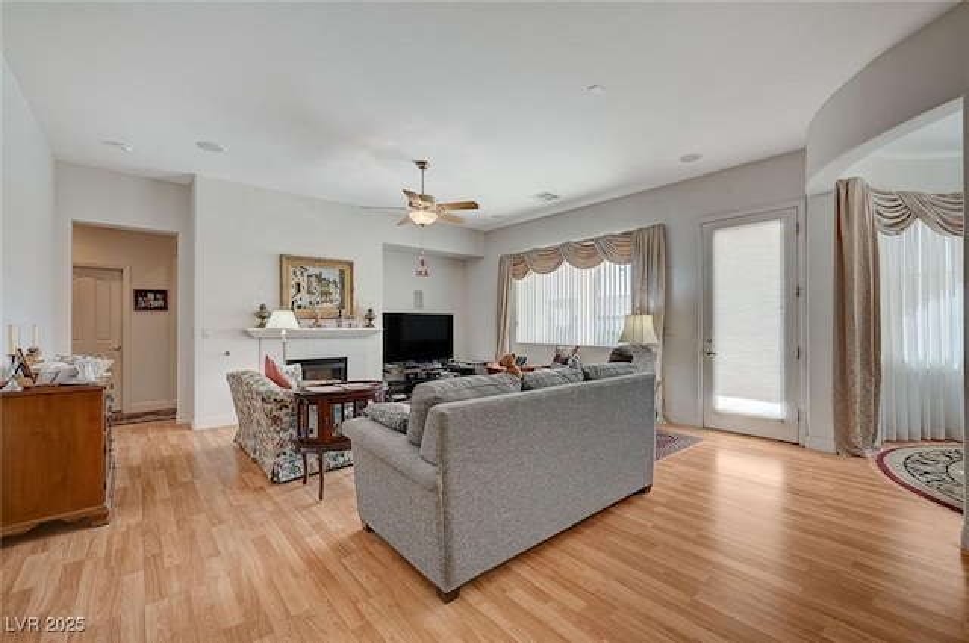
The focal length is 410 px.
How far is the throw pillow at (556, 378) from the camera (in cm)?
250.8
